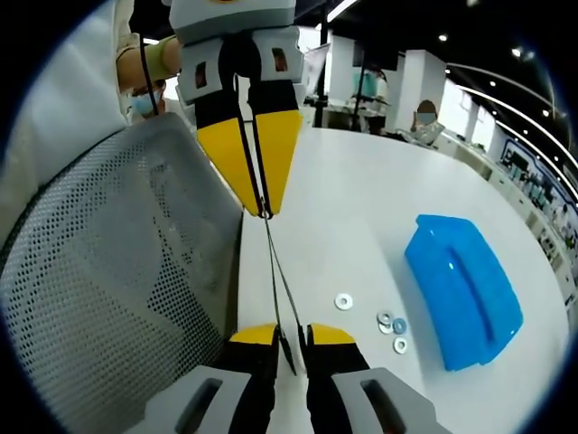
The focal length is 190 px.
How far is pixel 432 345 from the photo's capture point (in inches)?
4.66

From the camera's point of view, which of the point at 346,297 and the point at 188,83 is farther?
the point at 346,297

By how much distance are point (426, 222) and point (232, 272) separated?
22.4 cm

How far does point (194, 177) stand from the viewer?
0.175m

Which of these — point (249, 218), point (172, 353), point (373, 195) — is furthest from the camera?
point (373, 195)

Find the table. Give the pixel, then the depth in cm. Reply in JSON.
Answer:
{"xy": [361, 200], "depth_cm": 27.6}

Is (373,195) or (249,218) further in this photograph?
(373,195)

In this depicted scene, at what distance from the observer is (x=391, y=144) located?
582 mm

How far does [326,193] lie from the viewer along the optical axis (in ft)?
0.928

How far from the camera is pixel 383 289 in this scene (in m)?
0.167

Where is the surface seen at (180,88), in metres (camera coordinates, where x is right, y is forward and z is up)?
(-0.060, 0.068, 0.078)

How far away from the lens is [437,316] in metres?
0.131

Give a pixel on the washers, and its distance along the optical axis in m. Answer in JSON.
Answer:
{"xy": [395, 329], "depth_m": 0.135}

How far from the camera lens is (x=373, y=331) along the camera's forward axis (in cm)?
13.6

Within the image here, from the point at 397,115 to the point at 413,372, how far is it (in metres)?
4.634

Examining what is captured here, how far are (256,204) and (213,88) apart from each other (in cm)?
6.7

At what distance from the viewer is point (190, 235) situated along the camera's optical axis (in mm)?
165

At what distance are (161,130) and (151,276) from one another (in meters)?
0.135

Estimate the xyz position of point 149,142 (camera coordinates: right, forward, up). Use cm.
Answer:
(-12.9, 12.3, 8.2)
